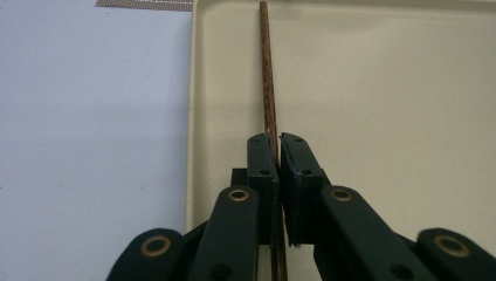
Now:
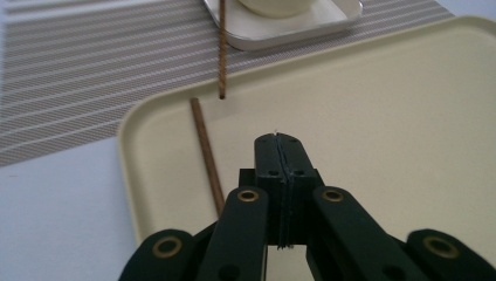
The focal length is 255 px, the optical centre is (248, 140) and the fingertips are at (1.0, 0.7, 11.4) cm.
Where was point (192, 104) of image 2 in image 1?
[261, 6]
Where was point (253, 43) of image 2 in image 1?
out of view
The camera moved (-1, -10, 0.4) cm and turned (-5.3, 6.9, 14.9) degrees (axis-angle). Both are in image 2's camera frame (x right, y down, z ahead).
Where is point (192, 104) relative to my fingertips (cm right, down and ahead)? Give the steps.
Same point in image 1: (261, 6)
Lens distortion: small
Without the rotation = (261, 6) rotated by (5.3, -6.9, -14.9) degrees = (190, -22)
Parallax in y = -22 - 104 = -126 px
Pixels from centre = -22 - 140 = -162 px
Depth = (focal length × move down - pixels from centre × move ahead) / parallax = (255 × (-10) - (-162) × 0.4) / (-126) = (-2550 - (-64.8)) / (-126) = -2485.2 / (-126) = 19.7 cm
Right of the camera = (x - centre x) × depth / focal length = (192 - 248) × 19.7 / 255 = -4.3 cm
Down from the camera = (y - centre y) × depth / focal length = (104 - 140) × 19.7 / 255 = -2.8 cm
From the fingertips = (right, down, depth) - fingertips = (-4.3, -2.8, 19.7) - (1.0, 0.7, 11.4) = (-5.3, -3.5, 8.3) cm
Between the fingers? no
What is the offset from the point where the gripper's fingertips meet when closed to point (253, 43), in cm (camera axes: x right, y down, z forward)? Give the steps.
Same point in image 1: out of view, so can't triangulate
Depth ≈ 22.3 cm
Right of the camera = (x - centre x) × depth / focal length = (253 - 248) × 22.3 / 255 = 0.4 cm
Down from the camera = (y - centre y) × depth / focal length = (43 - 140) × 22.3 / 255 = -8.5 cm
From the fingertips = (right, down, depth) - fingertips = (0.4, -8.5, 22.3) - (1.0, 0.7, 11.4) = (-0.6, -9.2, 10.9) cm
Between the fingers? no
